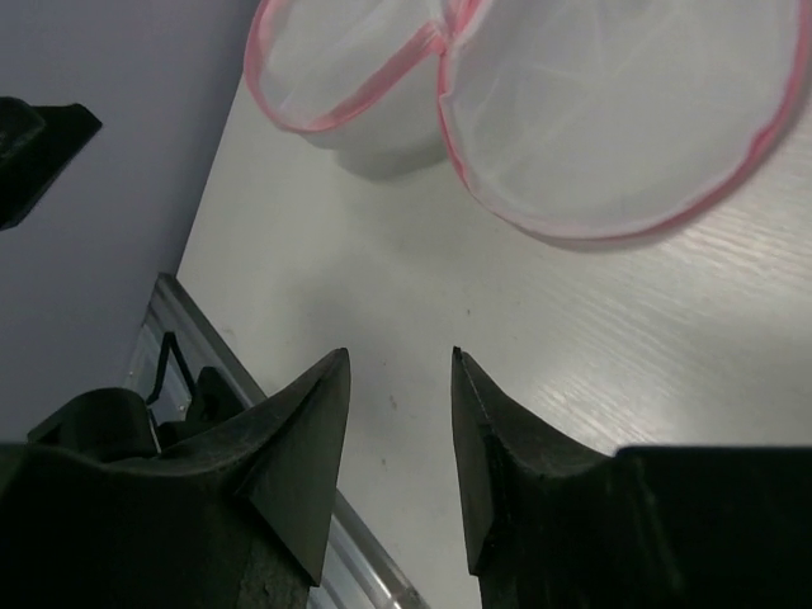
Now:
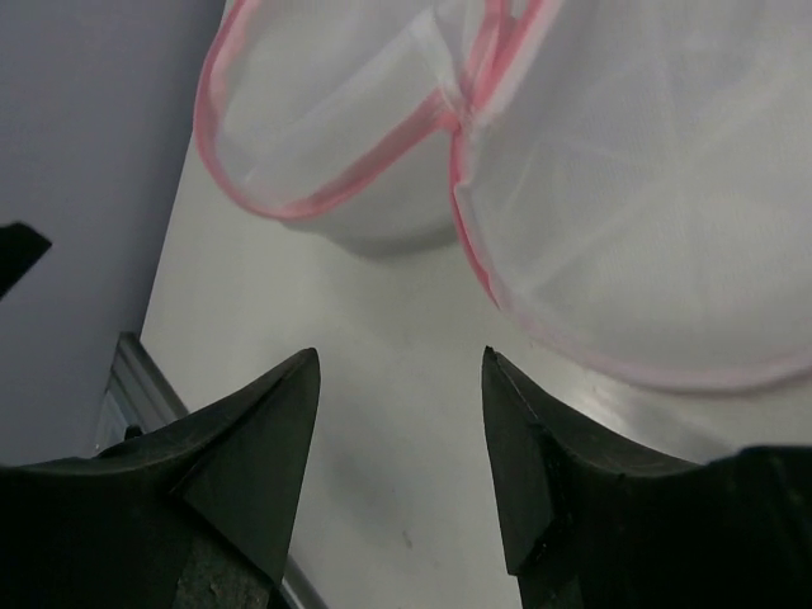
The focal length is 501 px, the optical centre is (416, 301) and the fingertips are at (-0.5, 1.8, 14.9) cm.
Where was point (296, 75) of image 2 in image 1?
[326, 23]
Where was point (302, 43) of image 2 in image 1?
out of view
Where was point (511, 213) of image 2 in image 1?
[483, 118]
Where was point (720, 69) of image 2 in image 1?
[635, 3]
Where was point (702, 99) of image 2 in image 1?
[622, 26]
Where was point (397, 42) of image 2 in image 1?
out of view
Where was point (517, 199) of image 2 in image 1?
[487, 108]
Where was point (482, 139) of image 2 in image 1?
[460, 55]
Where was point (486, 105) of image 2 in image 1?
[464, 30]
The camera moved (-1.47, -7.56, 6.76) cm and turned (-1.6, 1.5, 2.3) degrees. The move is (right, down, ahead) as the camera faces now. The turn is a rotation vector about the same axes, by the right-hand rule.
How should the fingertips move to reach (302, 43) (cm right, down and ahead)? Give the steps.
Same point in image 1: out of view, so can't triangulate
Depth by eye: about 25.0 cm
Right of the camera = (x - centre x) * depth / focal length = (302 - 416) * 25.0 / 501 = -5.7 cm
Down from the camera = (y - centre y) * depth / focal length = (43 - 301) * 25.0 / 501 = -12.9 cm
From the fingertips = (right, down, depth) - fingertips = (-5.7, -12.9, 25.0) - (-0.5, 1.8, 14.9) = (-5.2, -14.7, 10.1) cm
Between the fingers? no
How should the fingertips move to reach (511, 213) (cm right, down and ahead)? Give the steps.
Same point in image 1: (483, 118)
Lens distortion: small
Corrected for the turn = (483, 118) rotated by (1.6, -1.5, -2.3) degrees = (463, 100)
Parallax in y = 100 - 213 = -113 px
Pixels from centre = 100 - 301 = -201 px
Depth = (focal length * move down - pixels from centre * move ahead) / parallax = (501 * (-7.56) - (-201) * 6.76) / (-113) = (-3787.56 - (-1358.76)) / (-113) = -2428.8 / (-113) = 21.5 cm
Right of the camera = (x - centre x) * depth / focal length = (511 - 416) * 21.5 / 501 = 4.1 cm
Down from the camera = (y - centre y) * depth / focal length = (213 - 301) * 21.5 / 501 = -3.8 cm
From the fingertips = (right, down, depth) - fingertips = (4.1, -3.8, 21.5) - (-0.5, 1.8, 14.9) = (4.6, -5.6, 6.6) cm
Between the fingers? no
